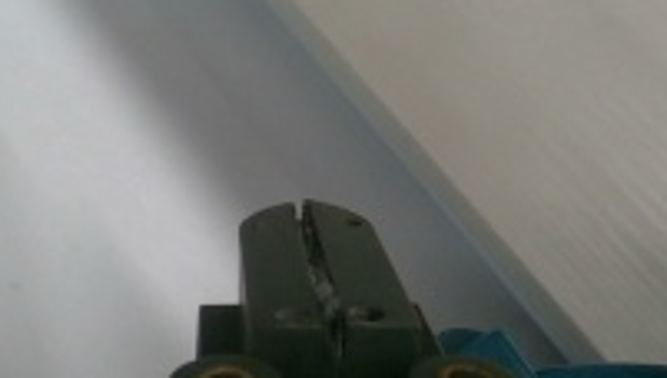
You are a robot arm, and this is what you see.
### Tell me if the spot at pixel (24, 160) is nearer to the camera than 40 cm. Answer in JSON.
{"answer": true}

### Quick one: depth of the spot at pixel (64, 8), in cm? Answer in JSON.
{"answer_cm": 18.6}

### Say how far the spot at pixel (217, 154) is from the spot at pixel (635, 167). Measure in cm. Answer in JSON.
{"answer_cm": 10.2}

